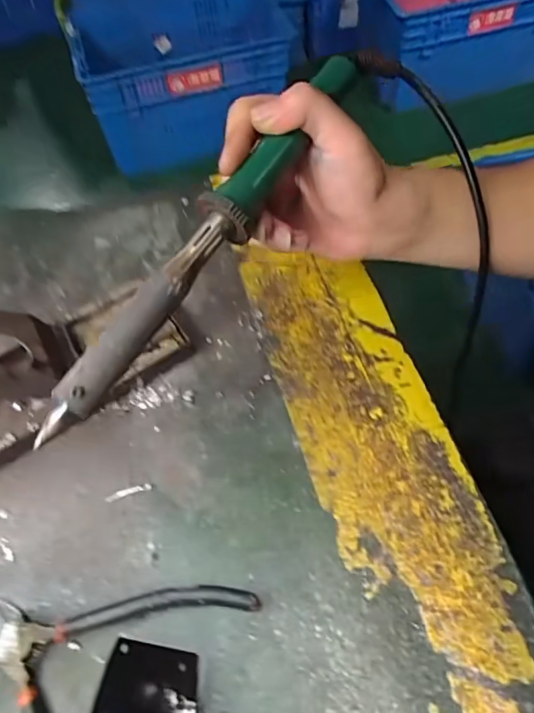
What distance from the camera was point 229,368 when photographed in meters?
0.365

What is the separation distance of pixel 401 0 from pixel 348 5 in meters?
0.159

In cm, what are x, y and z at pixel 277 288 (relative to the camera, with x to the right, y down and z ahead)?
(0.8, -5.1, 39.9)

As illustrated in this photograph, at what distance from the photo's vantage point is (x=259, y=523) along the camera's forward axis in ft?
1.000

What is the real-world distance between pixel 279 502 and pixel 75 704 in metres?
0.143

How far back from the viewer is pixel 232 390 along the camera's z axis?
0.354m

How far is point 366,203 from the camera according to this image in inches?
11.94

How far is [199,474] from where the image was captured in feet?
1.065

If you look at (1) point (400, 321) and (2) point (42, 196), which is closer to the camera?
(1) point (400, 321)

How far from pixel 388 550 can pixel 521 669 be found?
82mm

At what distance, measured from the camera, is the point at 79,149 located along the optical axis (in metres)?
1.800

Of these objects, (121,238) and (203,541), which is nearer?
(203,541)

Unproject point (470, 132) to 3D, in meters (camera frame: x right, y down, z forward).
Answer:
(0.664, -0.728, 1.705)

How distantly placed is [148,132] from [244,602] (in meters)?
1.450

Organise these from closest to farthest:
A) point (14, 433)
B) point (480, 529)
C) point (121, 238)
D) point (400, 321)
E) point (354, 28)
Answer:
point (480, 529), point (14, 433), point (121, 238), point (400, 321), point (354, 28)

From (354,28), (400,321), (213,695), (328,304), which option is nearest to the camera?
(213,695)

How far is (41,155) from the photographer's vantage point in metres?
1.797

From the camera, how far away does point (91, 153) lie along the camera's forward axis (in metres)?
1.818

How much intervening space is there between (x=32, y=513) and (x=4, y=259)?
0.688 feet

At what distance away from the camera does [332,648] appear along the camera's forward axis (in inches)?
10.54

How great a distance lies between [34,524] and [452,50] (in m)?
1.653

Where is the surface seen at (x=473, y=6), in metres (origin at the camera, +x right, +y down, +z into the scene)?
(0.551, -0.932, 1.401)

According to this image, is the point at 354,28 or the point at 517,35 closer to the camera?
the point at 517,35
